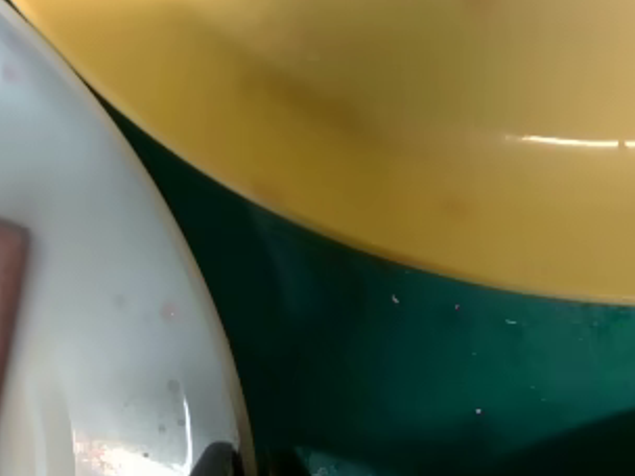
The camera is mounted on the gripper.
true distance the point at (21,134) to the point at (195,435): 5.5 cm.
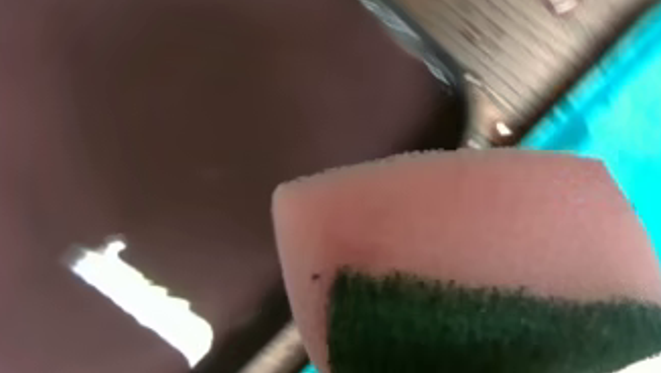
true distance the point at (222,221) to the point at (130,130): 4.9 cm.
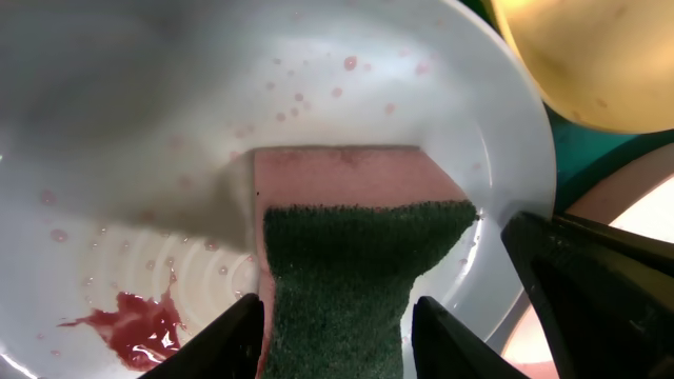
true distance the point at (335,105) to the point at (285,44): 2.0 cm.
